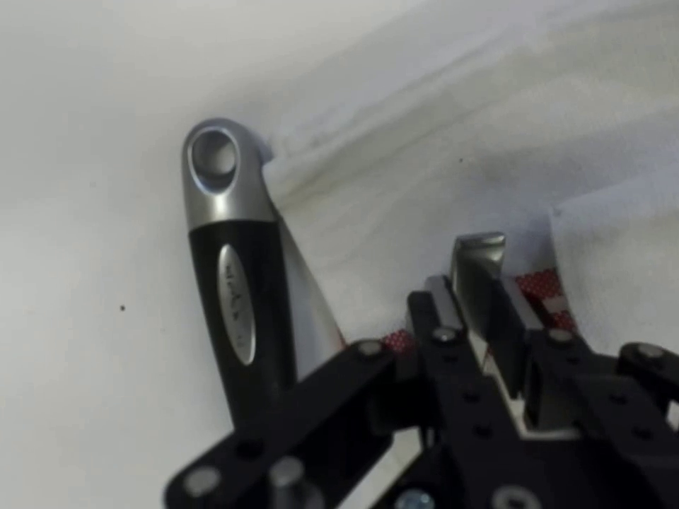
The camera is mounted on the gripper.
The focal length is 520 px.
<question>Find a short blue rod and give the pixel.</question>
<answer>I can't answer that: there isn't a short blue rod in the photo.</answer>
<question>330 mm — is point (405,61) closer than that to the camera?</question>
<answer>Yep</answer>
